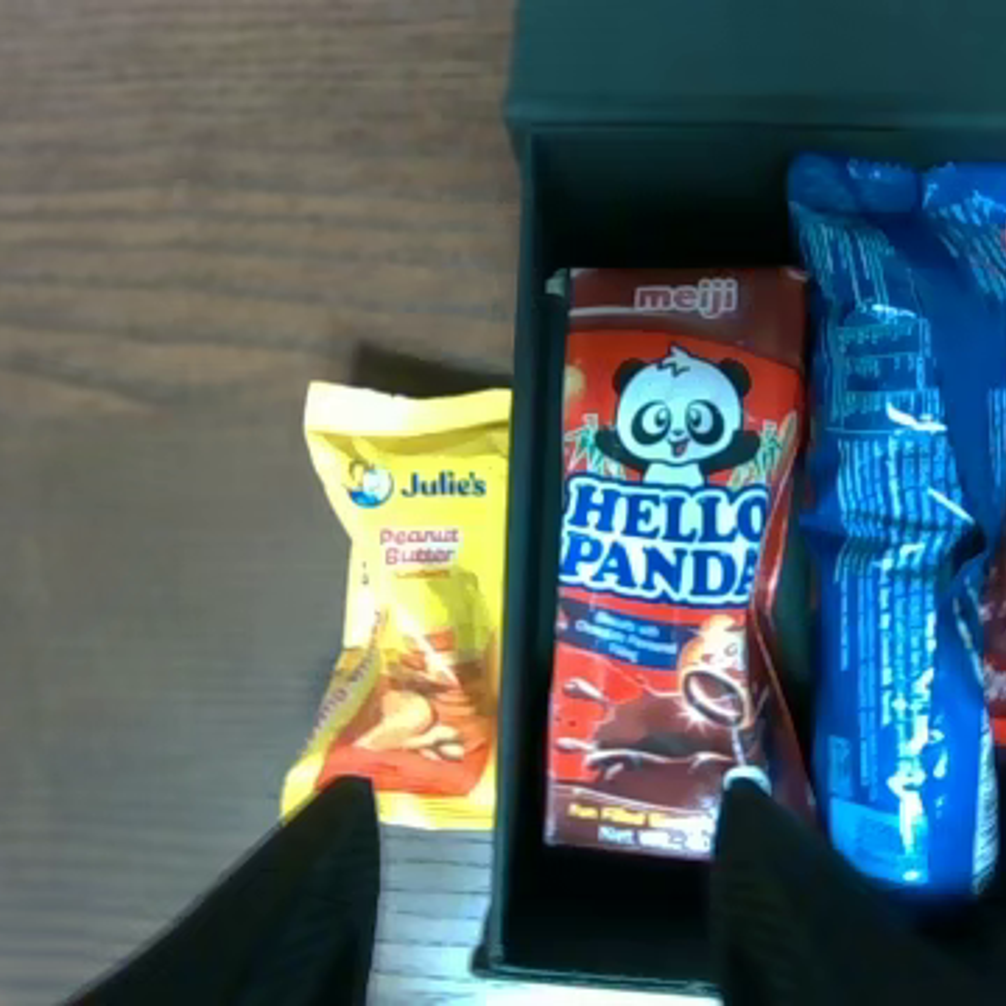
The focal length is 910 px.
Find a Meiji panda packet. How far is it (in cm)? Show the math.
Position in the image: (683, 381)
Endpoints: (677, 272), (677, 856)
Apparent span = 856 - 272 = 584 px
Actual span ≈ 13.0 cm
Depth = focal length * actual span / apparent span = 910 * 13.0 / 584 = 20.3 cm
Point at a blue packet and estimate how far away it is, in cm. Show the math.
Position in the image: (901, 227)
Endpoints: (804, 524), (999, 533)
Apparent span = sqrt((999 - 804)^2 + (533 - 524)^2) = 195 px
Actual span ≈ 4.1 cm
Depth = focal length * actual span / apparent span = 910 * 4.1 / 195 = 19.1 cm
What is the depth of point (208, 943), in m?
0.062
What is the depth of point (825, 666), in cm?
20.8
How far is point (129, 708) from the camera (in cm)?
27.8
